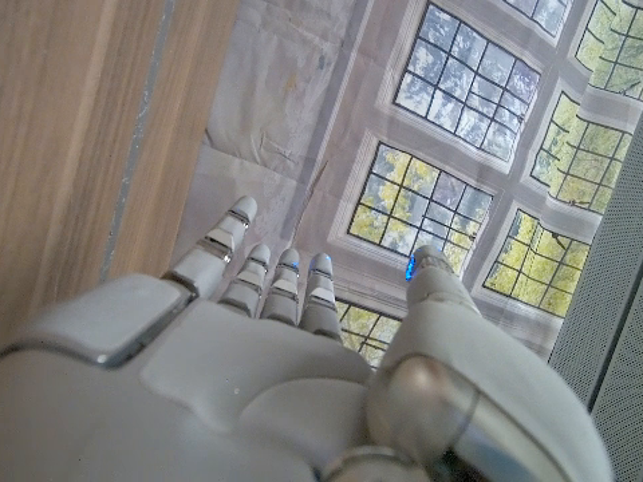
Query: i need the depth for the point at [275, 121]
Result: approx. 51.2 cm
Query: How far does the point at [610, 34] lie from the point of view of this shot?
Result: approx. 67.9 cm
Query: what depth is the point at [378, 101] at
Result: approx. 54.2 cm
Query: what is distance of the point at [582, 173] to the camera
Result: approx. 71.9 cm
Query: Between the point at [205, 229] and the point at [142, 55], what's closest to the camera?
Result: the point at [142, 55]
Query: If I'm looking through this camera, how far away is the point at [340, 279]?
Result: approx. 56.8 cm
